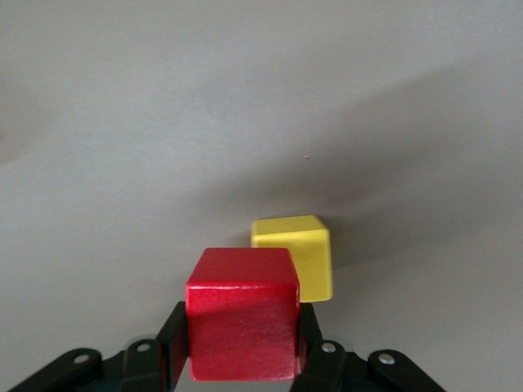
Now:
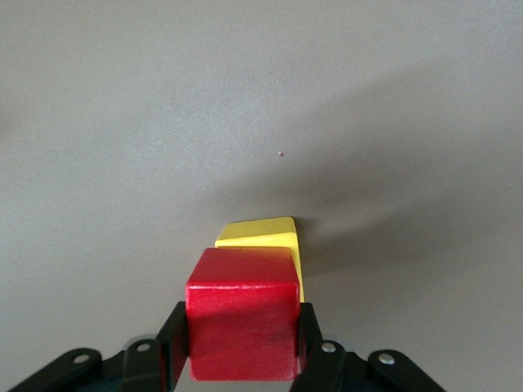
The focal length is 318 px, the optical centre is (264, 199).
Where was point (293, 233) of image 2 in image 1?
[326, 230]
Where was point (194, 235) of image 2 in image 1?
[222, 230]
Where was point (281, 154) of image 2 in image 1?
[307, 157]
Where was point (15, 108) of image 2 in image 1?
[54, 103]
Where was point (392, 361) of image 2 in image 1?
on the gripper
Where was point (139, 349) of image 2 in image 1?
on the gripper
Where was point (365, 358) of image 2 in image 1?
on the gripper
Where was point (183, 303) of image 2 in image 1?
on the gripper
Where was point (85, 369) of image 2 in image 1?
on the gripper
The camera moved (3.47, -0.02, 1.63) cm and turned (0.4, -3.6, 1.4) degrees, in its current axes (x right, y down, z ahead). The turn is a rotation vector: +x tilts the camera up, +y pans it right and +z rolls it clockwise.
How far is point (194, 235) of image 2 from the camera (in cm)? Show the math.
Same point in image 1: (222, 230)
Lens distortion: small
Corrected for the turn = (222, 230) rotated by (-0.4, 3.6, -1.4) degrees = (243, 233)
Shift in x = 243 - 194 = 49 px
Pixels from centre = 243 - 264 = -21 px
Depth = (focal length × move right - pixels from centre × move ahead) / shift = (318 × 3.47 - (-21) × 1.63) / 49 = (1103.46 - (-34.23)) / 49 = 1137.69 / 49 = 23.2 cm
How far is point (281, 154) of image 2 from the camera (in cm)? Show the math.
Same point in image 1: (307, 157)
Lens distortion: small
Corrected for the turn = (307, 157) rotated by (-0.4, 3.6, -1.4) degrees = (326, 158)
Shift in x = 326 - 281 = 45 px
Pixels from centre = 326 - 264 = 62 px
Depth = (focal length × move right - pixels from centre × move ahead) / shift = (318 × 3.47 - 62 × 1.63) / 45 = (1103.46 - 101.06) / 45 = 1002.4 / 45 = 22.3 cm
